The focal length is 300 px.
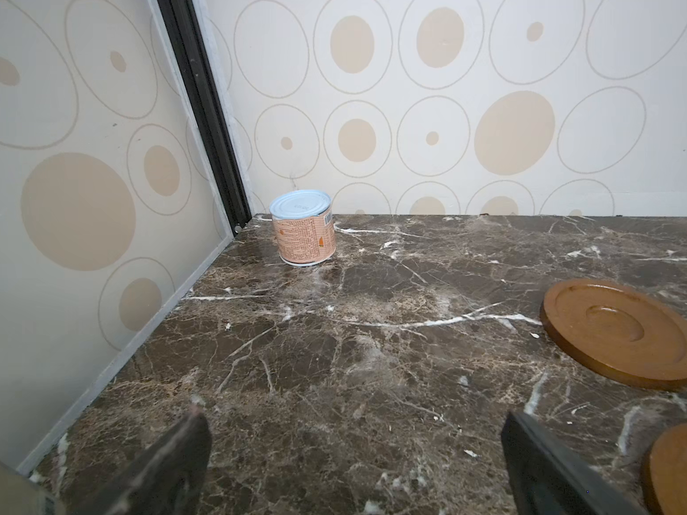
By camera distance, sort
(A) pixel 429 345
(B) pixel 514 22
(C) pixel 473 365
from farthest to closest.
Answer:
(B) pixel 514 22 → (A) pixel 429 345 → (C) pixel 473 365

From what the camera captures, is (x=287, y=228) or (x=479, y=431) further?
(x=287, y=228)

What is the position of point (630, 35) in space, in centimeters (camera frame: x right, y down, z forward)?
(34.0, -24.5, 33.6)

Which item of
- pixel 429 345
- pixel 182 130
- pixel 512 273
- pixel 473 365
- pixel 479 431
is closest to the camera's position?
pixel 479 431

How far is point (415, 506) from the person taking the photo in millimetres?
164

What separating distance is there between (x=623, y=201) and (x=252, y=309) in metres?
0.540

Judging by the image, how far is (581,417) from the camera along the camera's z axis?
0.192 m

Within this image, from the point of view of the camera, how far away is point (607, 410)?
0.634 feet

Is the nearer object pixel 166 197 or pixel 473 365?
pixel 473 365

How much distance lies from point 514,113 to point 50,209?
0.529 meters

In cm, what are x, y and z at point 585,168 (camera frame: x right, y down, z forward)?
(35.1, -12.1, 41.3)

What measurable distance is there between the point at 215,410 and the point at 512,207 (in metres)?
0.466

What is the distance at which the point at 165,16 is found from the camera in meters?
0.388

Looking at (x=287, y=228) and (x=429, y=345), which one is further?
(x=287, y=228)

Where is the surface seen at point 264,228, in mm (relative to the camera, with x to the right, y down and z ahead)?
(-117, -41, 455)

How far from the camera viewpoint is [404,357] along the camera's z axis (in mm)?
244

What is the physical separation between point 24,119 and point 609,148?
0.649 m

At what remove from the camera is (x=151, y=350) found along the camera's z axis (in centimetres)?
28.0

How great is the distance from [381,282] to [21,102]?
345 millimetres

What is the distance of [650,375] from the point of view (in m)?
0.200

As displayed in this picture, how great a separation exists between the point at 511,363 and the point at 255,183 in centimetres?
45.1

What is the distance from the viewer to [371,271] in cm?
34.6

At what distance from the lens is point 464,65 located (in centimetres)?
38.3
